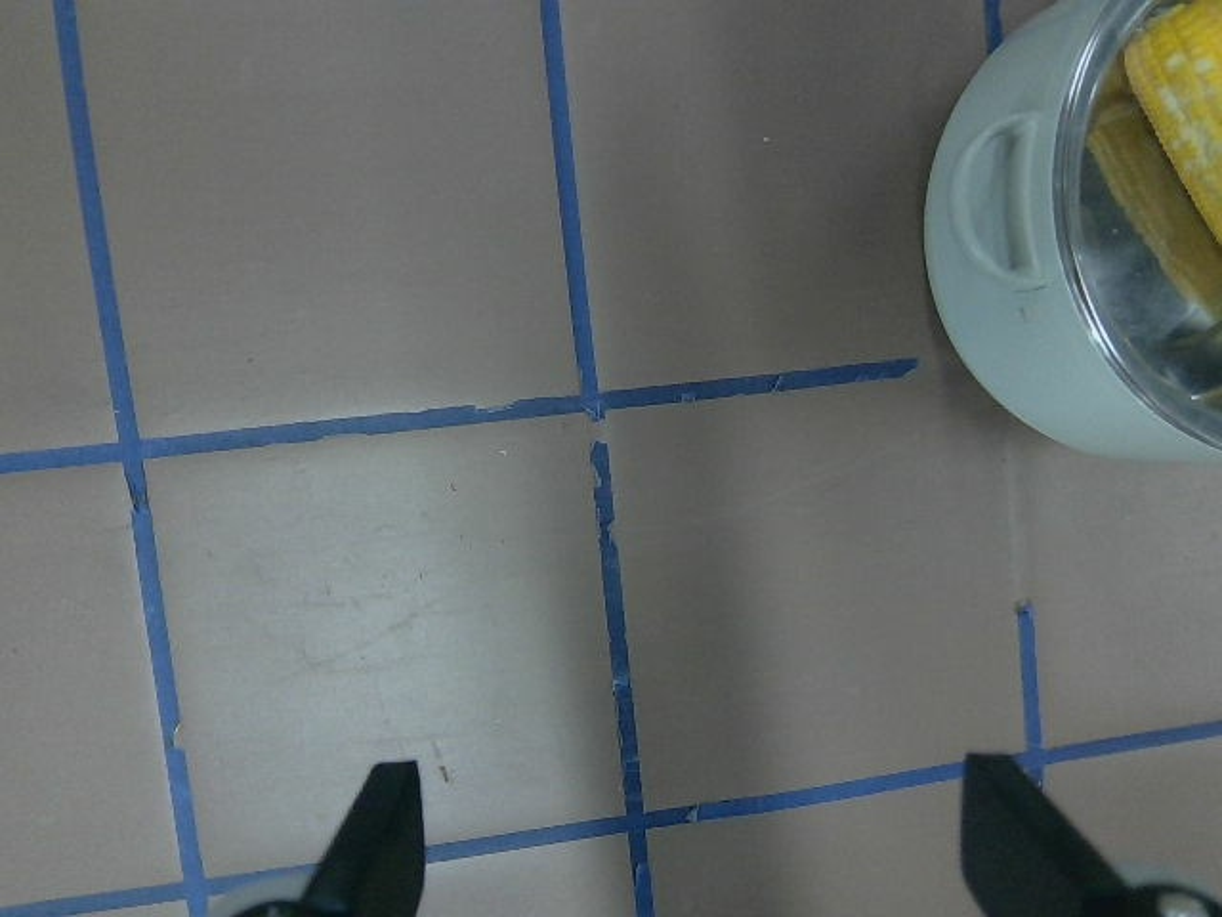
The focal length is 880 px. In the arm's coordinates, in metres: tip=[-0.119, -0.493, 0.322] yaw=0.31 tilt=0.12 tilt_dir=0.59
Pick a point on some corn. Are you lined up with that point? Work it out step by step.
Corn: at (1173, 58)
Where the gripper would land: (573, 523)
Error right in the picture ≈ 0.277 m
Error up in the picture ≈ 0.223 m
Picture right, in the arm's axes = (cos(yaw), sin(yaw)) = (cos(0.31), sin(0.31)) = (0.952, 0.305)
Picture up, in the arm's axes = (-sin(yaw), cos(yaw)) = (-0.305, 0.952)
Move = error right * picture right + error up * picture up = 0.277 * (0.952, 0.305) + 0.223 * (-0.305, 0.952) = (0.196, 0.297) m
Goal = tip + move = (-0.119, -0.493) + (0.196, 0.297) = (0.077, -0.196) m
Length of the move = sqrt(0.196^2 + 0.297^2) = 0.356 m
Lined up (within 0.02 m)? 0.356 >= 0.02, so no
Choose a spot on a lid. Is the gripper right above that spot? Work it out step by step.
Lid: at (1138, 243)
Where the gripper would land: (573, 523)
Error right in the picture ≈ 0.296 m
Error up in the picture ≈ 0.146 m
Picture right, in the arm's axes = (cos(yaw), sin(yaw)) = (cos(0.31), sin(0.31)) = (0.952, 0.305)
Picture up, in the arm's axes = (-sin(yaw), cos(yaw)) = (-0.305, 0.952)
Move = error right * picture right + error up * picture up = 0.296 * (0.952, 0.305) + 0.146 * (-0.305, 0.952) = (0.237, 0.229) m
Goal = tip + move = (-0.119, -0.493) + (0.237, 0.229) = (0.118, -0.264) m
Length of the move = sqrt(0.237^2 + 0.229^2) = 0.330 m
Lined up (within 0.02 m)? 0.330 >= 0.02, so no
